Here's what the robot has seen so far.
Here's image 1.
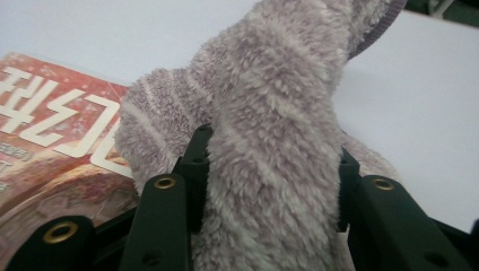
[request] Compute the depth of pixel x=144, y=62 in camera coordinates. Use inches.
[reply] About 7.1 inches
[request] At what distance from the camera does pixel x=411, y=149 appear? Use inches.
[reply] About 6.3 inches
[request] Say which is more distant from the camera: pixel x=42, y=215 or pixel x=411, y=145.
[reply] Pixel x=411, y=145
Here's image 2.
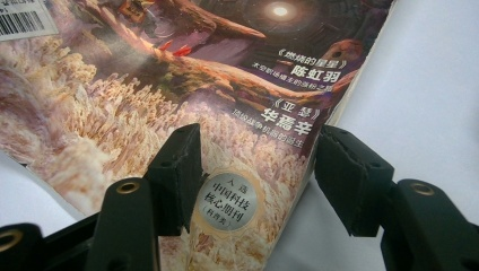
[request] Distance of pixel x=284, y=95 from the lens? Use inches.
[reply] About 5.2 inches
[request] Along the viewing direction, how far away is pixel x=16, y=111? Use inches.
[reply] About 5.1 inches
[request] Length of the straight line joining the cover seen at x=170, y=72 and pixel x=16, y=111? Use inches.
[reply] About 3.3 inches
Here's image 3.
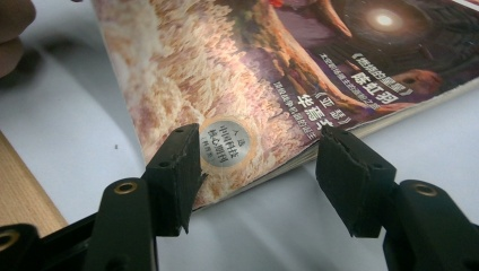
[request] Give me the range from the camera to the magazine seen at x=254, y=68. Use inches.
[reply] About 5.6 inches
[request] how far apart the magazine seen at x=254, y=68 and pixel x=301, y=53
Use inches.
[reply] About 1.2 inches
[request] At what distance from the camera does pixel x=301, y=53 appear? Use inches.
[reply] About 5.7 inches
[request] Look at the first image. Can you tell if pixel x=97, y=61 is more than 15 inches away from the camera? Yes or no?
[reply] No
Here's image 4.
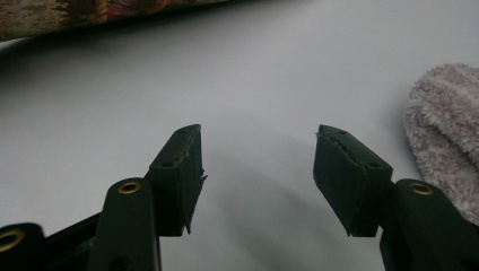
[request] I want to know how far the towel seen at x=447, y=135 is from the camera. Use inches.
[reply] About 4.4 inches
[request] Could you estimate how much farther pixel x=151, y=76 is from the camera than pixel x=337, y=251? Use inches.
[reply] About 3.1 inches
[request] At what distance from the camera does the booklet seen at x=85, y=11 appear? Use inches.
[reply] About 6.9 inches
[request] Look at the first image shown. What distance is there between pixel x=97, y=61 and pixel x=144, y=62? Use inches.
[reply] About 1.3 inches
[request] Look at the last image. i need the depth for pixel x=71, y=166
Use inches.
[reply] About 5.5 inches
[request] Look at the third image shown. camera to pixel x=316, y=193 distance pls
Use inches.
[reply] About 4.4 inches
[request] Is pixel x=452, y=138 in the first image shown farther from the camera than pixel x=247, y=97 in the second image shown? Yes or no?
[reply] Yes
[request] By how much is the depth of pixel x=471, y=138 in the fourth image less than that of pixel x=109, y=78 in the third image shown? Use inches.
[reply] 2.3 inches
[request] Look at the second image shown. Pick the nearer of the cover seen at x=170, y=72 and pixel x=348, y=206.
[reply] Pixel x=348, y=206
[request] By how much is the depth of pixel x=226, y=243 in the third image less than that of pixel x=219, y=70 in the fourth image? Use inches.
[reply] 3.0 inches
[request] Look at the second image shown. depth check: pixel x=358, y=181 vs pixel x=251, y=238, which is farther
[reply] Pixel x=251, y=238
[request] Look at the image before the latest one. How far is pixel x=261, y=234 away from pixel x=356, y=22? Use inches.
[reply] About 5.6 inches
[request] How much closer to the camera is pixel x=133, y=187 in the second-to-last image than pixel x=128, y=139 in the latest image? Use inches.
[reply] 3.2 inches
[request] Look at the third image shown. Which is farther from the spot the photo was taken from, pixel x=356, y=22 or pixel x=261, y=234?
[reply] Pixel x=356, y=22
